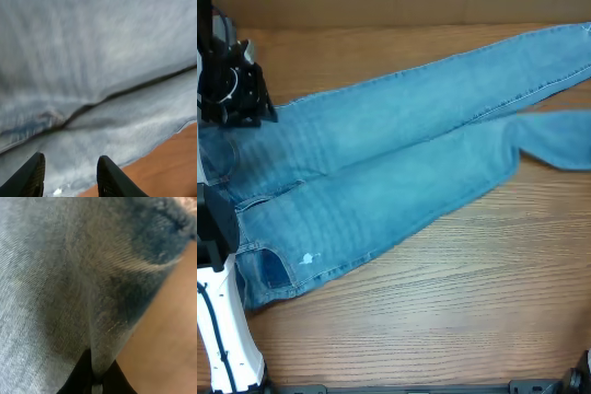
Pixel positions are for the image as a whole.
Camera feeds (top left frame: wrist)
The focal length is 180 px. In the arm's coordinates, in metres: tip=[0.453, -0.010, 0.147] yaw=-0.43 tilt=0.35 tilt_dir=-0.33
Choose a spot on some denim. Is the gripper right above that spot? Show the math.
Denim: at (77, 65)
Going straight down, the gripper lands at: (30, 77)
Gap right in the picture: about 0.065 m
Gap up in the picture: about 0.012 m
Picture right, in the arm's axes = (cos(yaw), sin(yaw)) = (cos(-0.43), sin(-0.43)) = (0.909, -0.417)
Picture up, in the arm's axes = (-sin(yaw), cos(yaw)) = (0.417, 0.909)
Move = gap right * picture right + gap up * picture up = 0.065 * (0.909, -0.417) + 0.012 * (0.417, 0.909) = (0.064, -0.016) m
New position = tip + move = (0.453, -0.010) + (0.064, -0.016) = (0.517, -0.026) m
Distance to move = sqrt(0.064^2 + (-0.016)^2) = 0.066 m
Lined up (within 0.02 m)? 0.066 >= 0.02, so no
